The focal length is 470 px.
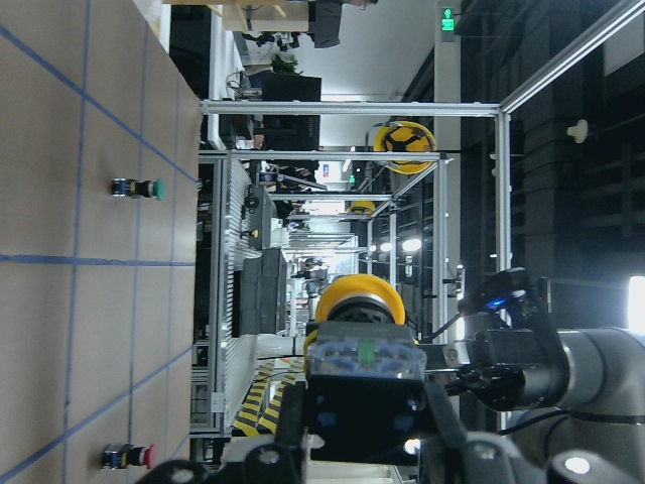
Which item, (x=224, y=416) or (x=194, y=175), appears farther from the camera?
(x=224, y=416)

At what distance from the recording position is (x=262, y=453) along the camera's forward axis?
11.3cm

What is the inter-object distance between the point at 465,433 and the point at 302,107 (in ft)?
4.399

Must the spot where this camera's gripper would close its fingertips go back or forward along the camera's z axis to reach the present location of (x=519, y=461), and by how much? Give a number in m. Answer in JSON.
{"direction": "back", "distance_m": 0.044}

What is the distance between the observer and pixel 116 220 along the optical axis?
803 mm

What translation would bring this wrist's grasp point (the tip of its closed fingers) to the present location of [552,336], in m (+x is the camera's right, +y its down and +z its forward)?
(0.188, 0.024, 0.250)

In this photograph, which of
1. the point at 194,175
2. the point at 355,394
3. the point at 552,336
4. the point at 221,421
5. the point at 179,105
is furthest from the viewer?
the point at 221,421

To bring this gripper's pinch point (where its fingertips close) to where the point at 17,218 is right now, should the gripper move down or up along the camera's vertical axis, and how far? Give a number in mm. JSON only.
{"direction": "up", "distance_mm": 86}

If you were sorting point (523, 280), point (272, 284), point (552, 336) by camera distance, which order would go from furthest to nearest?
point (272, 284)
point (523, 280)
point (552, 336)

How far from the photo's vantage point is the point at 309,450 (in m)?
0.144

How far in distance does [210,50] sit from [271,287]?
1.046 m

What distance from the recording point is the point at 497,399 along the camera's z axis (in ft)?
1.338

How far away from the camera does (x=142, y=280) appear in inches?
36.94

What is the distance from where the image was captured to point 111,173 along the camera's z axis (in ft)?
2.567

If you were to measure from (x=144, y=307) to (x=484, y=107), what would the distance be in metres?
1.064

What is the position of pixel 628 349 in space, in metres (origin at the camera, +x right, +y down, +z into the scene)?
(0.299, 0.104, 0.460)

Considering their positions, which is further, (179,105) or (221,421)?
(221,421)

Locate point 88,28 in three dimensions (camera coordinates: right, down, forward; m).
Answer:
(-0.352, -0.320, 0.692)

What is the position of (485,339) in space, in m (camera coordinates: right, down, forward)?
(0.124, 0.074, 0.362)

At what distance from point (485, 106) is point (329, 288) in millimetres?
1316

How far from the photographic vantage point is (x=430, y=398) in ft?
0.470

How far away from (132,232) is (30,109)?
0.357 meters

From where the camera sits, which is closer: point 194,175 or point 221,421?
point 194,175

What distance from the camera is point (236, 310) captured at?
80.32 inches

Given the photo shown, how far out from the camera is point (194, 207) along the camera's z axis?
1.327m

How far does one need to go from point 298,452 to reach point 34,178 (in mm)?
571

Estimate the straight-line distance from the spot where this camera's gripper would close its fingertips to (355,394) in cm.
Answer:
2.8
